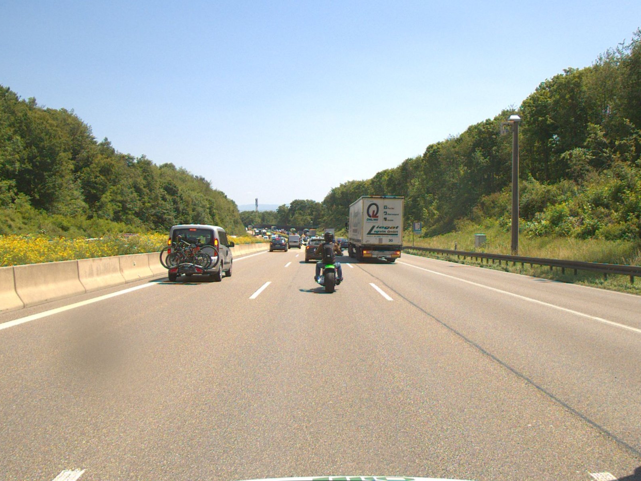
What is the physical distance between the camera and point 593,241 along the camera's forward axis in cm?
3331

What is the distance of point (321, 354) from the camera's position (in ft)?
27.8

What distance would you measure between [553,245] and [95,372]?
107ft

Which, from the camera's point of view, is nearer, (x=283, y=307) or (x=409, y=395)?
(x=409, y=395)

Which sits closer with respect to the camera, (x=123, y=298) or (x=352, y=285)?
(x=123, y=298)

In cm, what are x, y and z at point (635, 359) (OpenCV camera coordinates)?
(408, 147, 832)

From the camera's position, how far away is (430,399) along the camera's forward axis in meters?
6.15

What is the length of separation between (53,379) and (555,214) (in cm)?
3906

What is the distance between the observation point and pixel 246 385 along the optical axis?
266 inches

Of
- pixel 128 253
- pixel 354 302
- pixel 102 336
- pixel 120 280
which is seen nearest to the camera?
pixel 102 336

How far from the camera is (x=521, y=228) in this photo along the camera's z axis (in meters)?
46.9

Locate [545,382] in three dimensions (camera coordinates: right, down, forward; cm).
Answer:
(239, 144, 686)

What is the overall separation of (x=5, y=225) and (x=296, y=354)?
212 ft

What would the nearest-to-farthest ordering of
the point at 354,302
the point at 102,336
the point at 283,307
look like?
the point at 102,336, the point at 283,307, the point at 354,302

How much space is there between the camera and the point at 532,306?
583 inches

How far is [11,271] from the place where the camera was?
1313 centimetres

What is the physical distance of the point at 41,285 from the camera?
14400 mm

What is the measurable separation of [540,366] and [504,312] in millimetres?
5750

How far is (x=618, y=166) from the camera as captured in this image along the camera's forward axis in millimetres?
38605

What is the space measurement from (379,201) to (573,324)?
27.9 metres

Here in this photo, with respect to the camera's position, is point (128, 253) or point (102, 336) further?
point (128, 253)

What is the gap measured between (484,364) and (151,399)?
12.9 ft

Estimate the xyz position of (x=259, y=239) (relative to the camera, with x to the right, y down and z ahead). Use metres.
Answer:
(-7.28, -0.07, 77.15)
